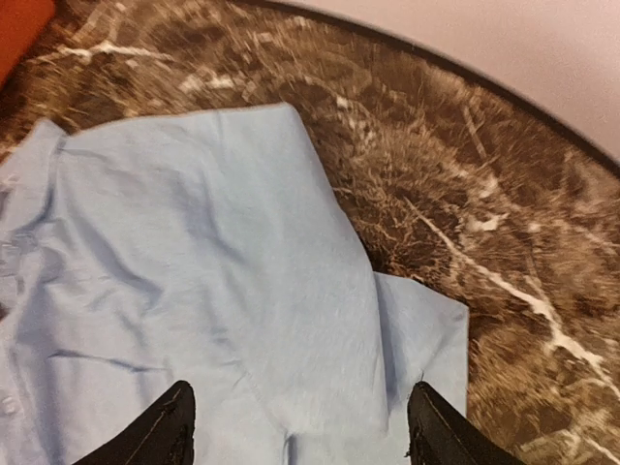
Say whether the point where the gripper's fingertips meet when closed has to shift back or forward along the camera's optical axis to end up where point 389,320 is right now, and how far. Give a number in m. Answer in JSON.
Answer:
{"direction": "forward", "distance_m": 0.082}

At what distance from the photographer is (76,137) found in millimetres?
238

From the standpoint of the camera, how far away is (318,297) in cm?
18.2

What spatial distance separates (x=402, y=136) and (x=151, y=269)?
0.616 feet

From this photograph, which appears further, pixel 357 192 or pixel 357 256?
pixel 357 192

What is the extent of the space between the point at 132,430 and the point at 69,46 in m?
0.41

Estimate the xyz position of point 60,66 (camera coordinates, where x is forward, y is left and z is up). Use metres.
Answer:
(0.272, 0.270, 0.187)

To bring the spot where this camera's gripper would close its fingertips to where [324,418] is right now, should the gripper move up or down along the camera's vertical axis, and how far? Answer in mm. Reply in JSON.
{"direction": "down", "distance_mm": 56}

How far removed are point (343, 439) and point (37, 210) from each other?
28.9 cm

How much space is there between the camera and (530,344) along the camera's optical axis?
174 mm

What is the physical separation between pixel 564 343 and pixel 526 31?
222 mm

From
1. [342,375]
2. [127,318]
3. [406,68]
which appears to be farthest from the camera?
[406,68]

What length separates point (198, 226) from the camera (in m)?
0.20

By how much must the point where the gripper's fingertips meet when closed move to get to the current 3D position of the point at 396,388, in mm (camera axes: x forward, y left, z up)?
(75, -54, -36)

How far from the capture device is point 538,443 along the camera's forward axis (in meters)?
0.16

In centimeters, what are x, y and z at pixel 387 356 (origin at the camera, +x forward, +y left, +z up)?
(17.1, -4.7, -6.8)

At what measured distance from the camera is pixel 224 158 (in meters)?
0.21

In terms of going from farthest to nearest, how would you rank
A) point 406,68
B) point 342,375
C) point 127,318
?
point 406,68 > point 127,318 > point 342,375

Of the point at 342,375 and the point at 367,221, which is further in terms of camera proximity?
the point at 367,221

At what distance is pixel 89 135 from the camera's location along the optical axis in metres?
0.24

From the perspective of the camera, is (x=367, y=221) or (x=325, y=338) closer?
(x=325, y=338)

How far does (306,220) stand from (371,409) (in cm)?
11.3

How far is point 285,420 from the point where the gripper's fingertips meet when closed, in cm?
10.1

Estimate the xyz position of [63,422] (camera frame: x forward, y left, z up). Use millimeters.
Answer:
(185, 186, -149)

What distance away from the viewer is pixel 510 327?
179 millimetres

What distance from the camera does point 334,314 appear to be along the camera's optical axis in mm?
179

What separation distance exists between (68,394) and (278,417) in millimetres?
166
